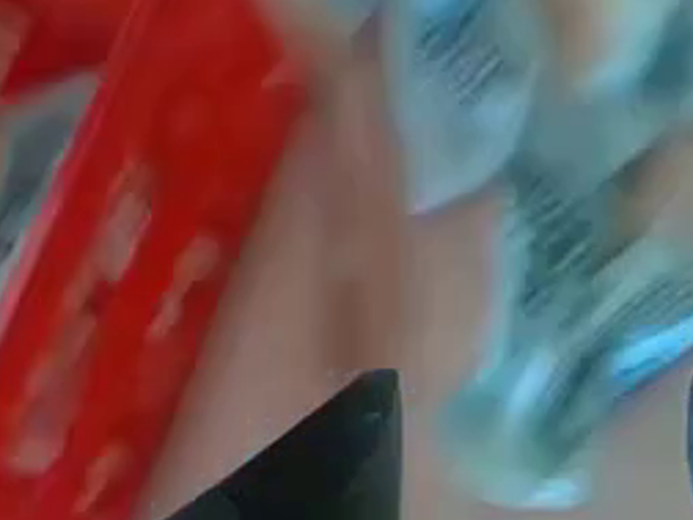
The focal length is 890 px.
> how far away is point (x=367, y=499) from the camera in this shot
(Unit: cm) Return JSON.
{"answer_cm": 8.4}
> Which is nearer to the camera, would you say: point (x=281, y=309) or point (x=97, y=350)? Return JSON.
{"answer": "point (x=97, y=350)"}
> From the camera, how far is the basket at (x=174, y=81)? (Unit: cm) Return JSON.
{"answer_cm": 16.0}
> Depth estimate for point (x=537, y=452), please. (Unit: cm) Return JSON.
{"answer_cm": 13.5}
